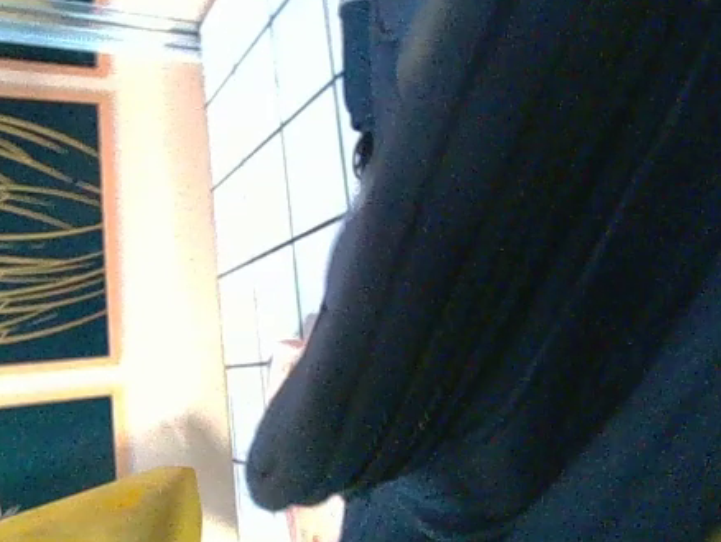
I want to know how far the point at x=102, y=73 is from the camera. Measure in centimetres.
Approximately 78.5 centimetres.

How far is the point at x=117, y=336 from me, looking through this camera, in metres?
The camera is 0.746 metres from the point at x=117, y=336.

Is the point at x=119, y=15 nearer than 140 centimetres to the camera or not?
Yes

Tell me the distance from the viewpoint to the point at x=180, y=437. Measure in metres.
Roughly 0.761 metres.

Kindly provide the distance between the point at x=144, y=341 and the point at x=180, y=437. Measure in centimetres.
12.1 centimetres or so.

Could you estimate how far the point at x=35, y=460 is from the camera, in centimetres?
The camera is 68.5 centimetres from the point at x=35, y=460.

